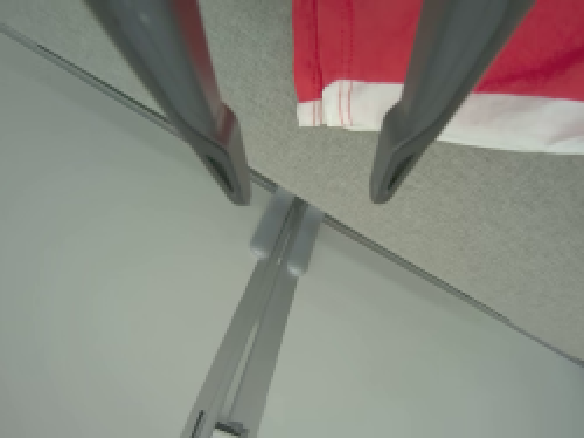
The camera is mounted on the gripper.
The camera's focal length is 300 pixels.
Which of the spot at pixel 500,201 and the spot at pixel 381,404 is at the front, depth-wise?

the spot at pixel 500,201

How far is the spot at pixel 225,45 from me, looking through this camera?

195 millimeters

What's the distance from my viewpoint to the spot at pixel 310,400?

382 millimeters

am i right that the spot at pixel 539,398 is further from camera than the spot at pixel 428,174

yes

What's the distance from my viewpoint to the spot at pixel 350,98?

190 millimeters

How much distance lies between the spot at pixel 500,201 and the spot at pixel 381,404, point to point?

354 millimeters

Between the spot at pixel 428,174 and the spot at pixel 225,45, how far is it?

160 millimeters

